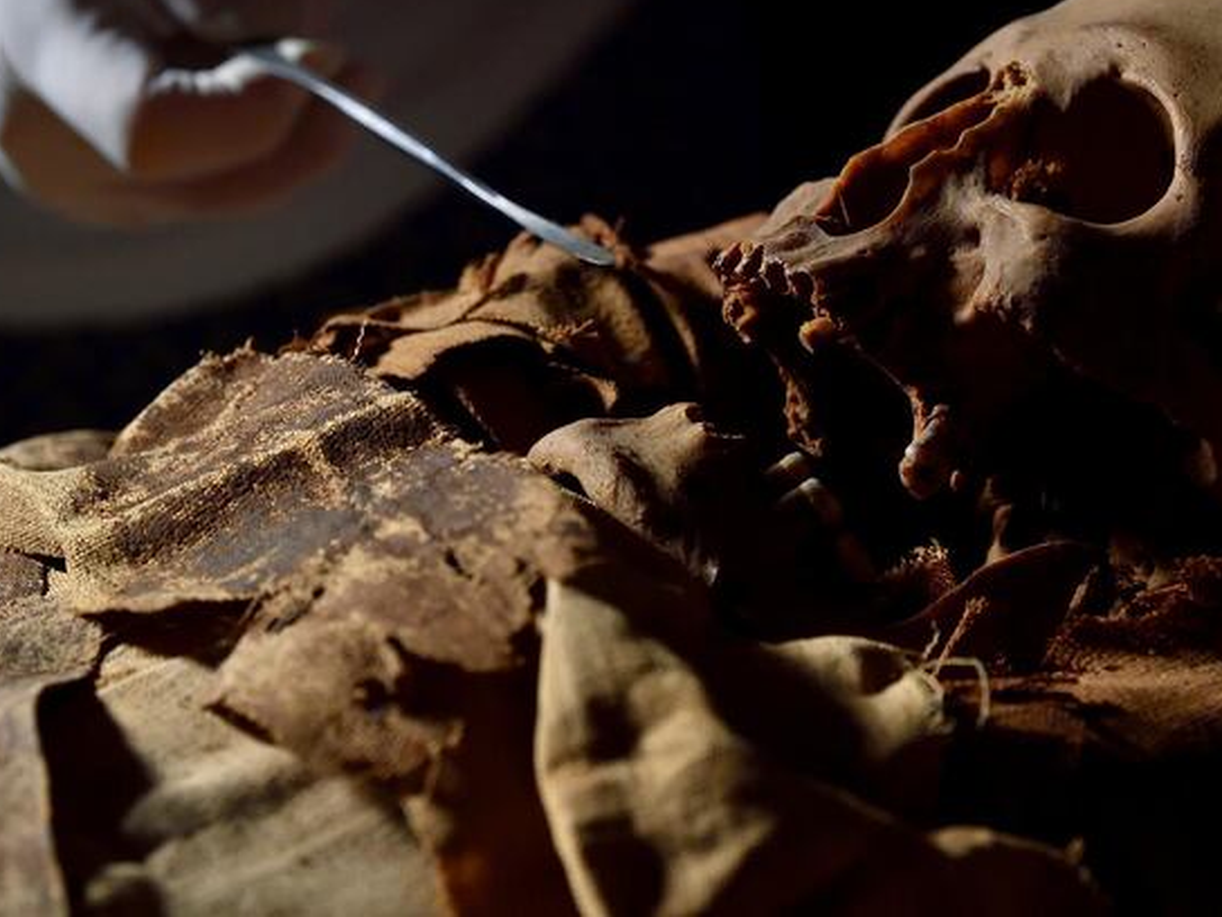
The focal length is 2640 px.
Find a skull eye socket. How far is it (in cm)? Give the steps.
Position in the image: (1090, 156)
Edges: (989, 174), (1171, 142)
Apparent size = sqrt((1171 - 989)^2 + (174 - 142)^2) = 185 px
Physical size: about 3.4 cm
Distance from the camera = focal length * physical size / apparent size = 2640 * 3.4 / 185 = 48.5 cm
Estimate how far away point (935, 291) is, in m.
0.463
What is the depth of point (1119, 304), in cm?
44.7
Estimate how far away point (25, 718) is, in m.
0.419
